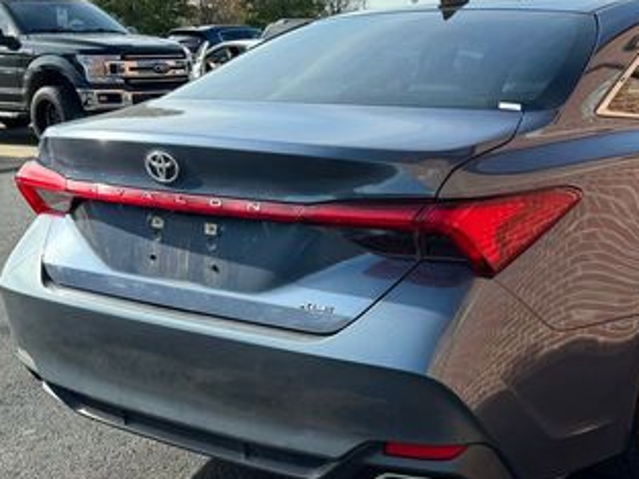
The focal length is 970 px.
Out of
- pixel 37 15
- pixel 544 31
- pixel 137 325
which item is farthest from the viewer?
pixel 37 15

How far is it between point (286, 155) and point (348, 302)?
1.34 feet

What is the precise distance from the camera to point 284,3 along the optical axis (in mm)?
65343

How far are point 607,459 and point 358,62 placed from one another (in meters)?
1.60

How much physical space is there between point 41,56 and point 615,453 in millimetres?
11093

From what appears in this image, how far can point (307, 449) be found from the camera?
2442mm

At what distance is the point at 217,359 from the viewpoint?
8.34 feet

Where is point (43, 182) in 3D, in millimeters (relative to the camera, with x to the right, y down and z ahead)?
(-822, -166, 3082)

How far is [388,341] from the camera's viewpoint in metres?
2.26

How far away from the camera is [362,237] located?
237 cm

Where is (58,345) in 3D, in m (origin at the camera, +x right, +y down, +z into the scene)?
(-0.77, 0.32, 2.98)

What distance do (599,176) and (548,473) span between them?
32.6 inches

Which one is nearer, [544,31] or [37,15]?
[544,31]

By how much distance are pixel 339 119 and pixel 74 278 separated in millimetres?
914

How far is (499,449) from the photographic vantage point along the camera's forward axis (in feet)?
7.77

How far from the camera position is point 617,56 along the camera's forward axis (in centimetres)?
307

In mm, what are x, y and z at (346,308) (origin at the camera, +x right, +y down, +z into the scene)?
(65, 168, 2349)

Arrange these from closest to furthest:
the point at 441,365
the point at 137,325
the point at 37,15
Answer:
the point at 441,365, the point at 137,325, the point at 37,15

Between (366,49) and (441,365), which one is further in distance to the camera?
(366,49)

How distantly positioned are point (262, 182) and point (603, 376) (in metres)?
1.07

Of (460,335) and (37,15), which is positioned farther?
(37,15)

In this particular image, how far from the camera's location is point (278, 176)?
2484 mm

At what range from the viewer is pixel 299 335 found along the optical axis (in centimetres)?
242
